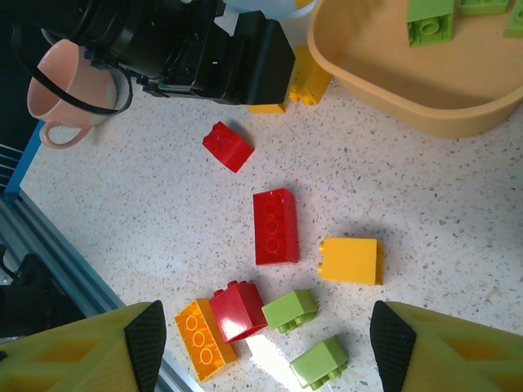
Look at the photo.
Operator: Sweeping the small red lego at column 237, row 305 closer to the yellow brick at column 353, row 260: fingers go on which side of the small red lego at column 237, row 305, right or left, in the camera view?
Robot: left
Operator: If the yellow brick at column 353, row 260 were shoved sideways into the small red lego at column 237, row 305, which side of the yellow brick at column 353, row 260 would take the hit, left or right, as the camera sees it?
Robot: left
